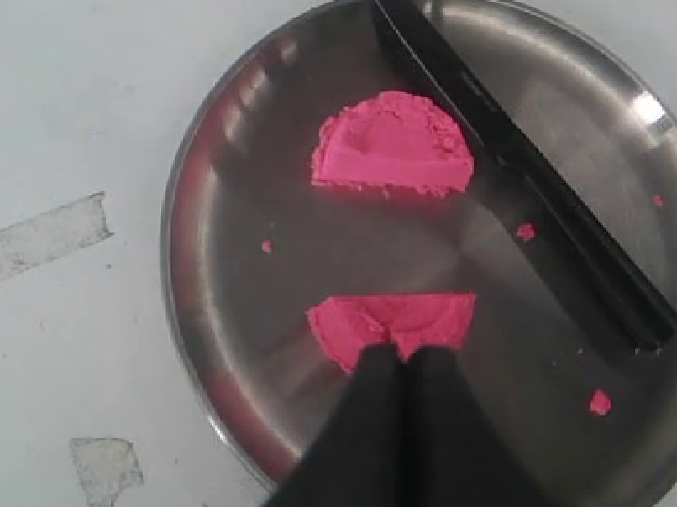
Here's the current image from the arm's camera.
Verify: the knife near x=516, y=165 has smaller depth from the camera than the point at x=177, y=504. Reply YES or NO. NO
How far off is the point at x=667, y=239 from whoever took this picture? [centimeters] 39.0 cm
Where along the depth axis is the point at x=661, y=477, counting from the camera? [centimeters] 35.1 cm
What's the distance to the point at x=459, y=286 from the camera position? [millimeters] 369 mm
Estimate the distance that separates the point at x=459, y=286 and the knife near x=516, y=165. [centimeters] 6.3 cm
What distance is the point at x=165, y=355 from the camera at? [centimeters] 34.1 cm
